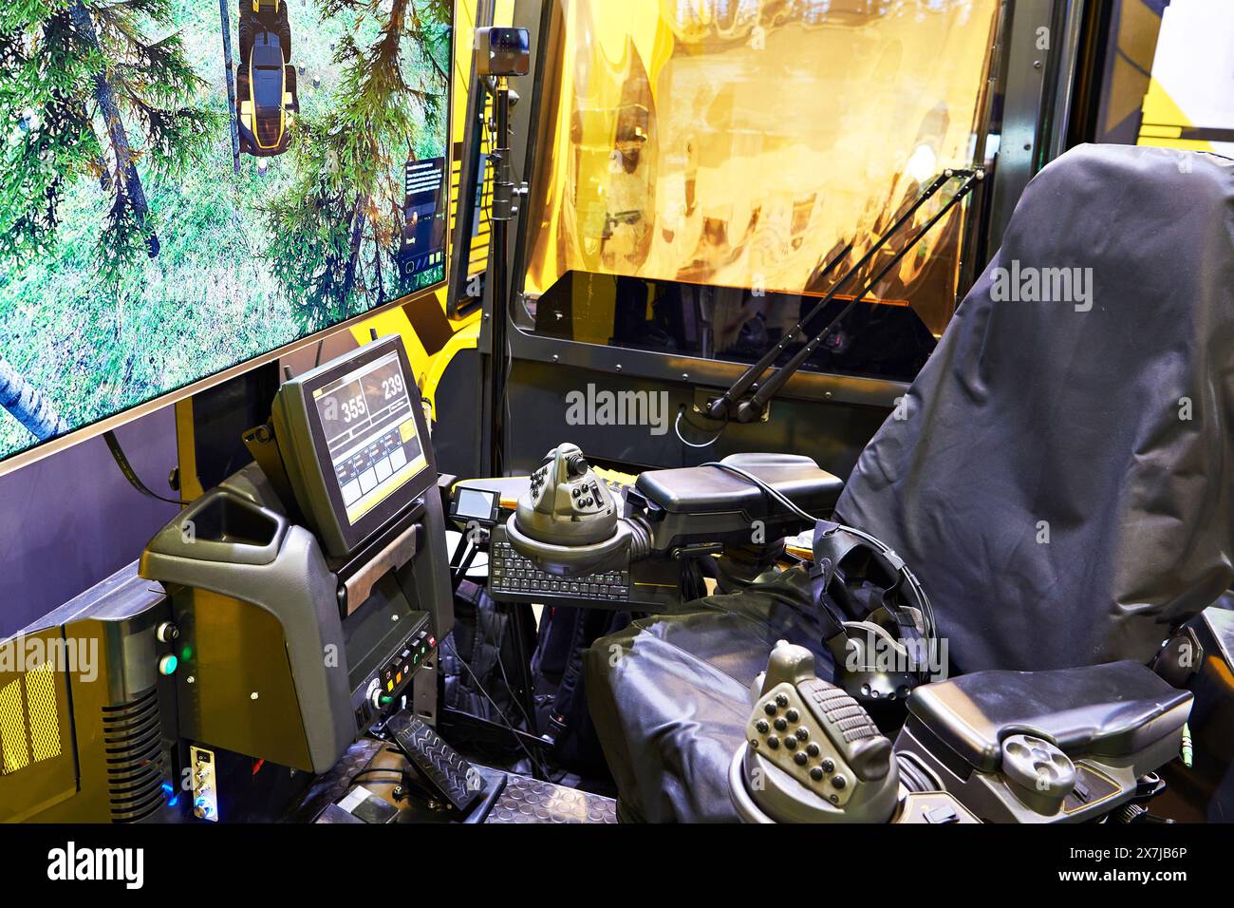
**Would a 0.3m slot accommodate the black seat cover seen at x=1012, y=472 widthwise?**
No

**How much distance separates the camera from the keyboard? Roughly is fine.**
2.3m

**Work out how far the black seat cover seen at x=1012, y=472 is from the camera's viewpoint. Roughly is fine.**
2.1m

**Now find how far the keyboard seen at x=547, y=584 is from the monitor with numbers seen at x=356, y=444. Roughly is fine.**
0.6m

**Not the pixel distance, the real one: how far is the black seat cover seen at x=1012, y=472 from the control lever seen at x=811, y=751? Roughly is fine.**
0.7m

